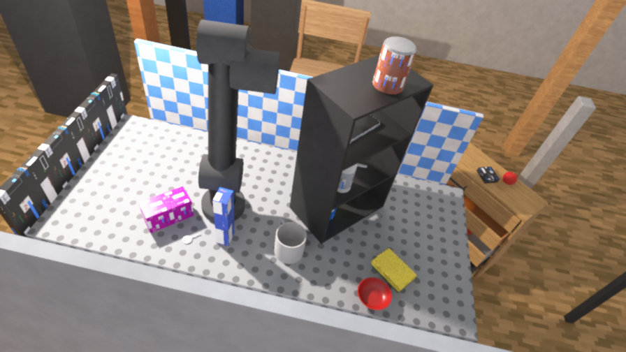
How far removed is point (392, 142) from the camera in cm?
106.6

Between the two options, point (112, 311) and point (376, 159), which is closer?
point (112, 311)

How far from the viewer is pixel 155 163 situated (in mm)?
1344

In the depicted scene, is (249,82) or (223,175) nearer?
(249,82)

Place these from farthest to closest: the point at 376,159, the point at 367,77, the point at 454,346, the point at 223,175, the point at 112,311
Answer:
1. the point at 376,159
2. the point at 223,175
3. the point at 367,77
4. the point at 112,311
5. the point at 454,346

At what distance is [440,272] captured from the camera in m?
1.199

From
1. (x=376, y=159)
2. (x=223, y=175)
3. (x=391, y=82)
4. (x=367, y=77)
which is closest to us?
(x=391, y=82)

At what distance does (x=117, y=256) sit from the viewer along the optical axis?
3.619ft

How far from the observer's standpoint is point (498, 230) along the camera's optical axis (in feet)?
6.737

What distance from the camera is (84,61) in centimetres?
231.4

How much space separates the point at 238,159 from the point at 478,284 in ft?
5.535

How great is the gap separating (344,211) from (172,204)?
0.524 metres

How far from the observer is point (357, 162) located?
1004 millimetres

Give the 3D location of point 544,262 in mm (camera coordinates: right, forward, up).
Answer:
(1366, 2378, -509)

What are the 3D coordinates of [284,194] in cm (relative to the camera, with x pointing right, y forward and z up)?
(-9.5, 132.3, -6.1)

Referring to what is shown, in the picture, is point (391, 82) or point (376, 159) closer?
point (391, 82)

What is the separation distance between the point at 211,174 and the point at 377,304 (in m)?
0.574

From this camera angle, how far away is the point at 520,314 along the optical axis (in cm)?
212.5

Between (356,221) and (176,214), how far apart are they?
54.6 centimetres

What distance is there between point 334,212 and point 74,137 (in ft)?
2.703

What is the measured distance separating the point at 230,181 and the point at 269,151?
1.213 feet

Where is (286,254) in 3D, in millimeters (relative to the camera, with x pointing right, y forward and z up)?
(-75, 1118, -218)

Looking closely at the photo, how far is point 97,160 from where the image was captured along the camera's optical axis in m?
1.318
